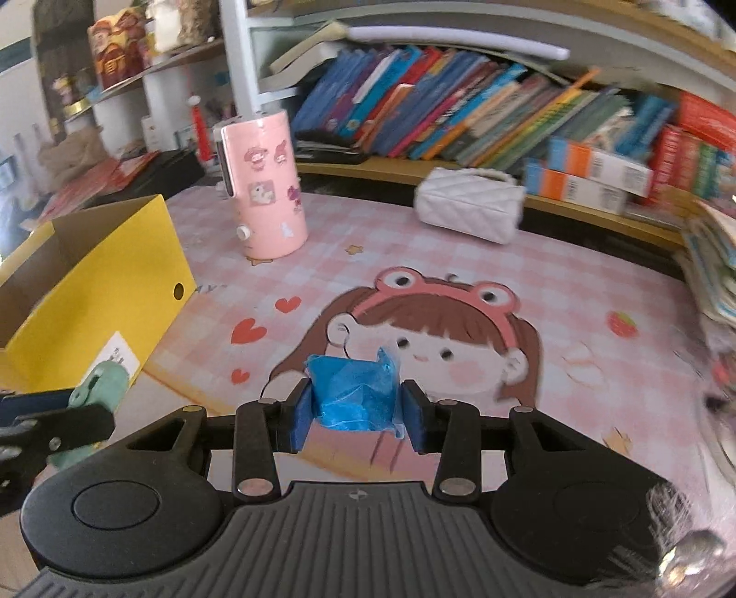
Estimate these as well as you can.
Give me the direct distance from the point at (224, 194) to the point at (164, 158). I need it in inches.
Approximately 11.0 in
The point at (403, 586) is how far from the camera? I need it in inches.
Approximately 1.4 in
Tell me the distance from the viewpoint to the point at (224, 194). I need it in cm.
Approximately 53.8 cm
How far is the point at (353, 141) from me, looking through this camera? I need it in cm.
Approximately 51.6 cm
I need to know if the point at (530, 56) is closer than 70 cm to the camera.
Yes
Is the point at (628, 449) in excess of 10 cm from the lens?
Yes
